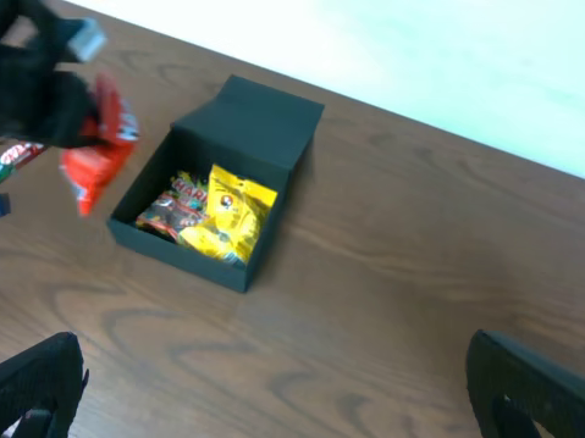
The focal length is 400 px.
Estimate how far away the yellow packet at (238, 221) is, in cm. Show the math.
Actual span ~ 8.4 cm
Opposite edges: (207, 207), (259, 231)
Span in the image = sqrt((259 - 207)**2 + (231 - 207)**2) = 57 px
Depth = focal length * actual span / span in the image = 400 * 8.4 / 57 = 58.9 cm
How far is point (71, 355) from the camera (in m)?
0.094
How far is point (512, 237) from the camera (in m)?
0.662
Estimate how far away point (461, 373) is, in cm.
53.4
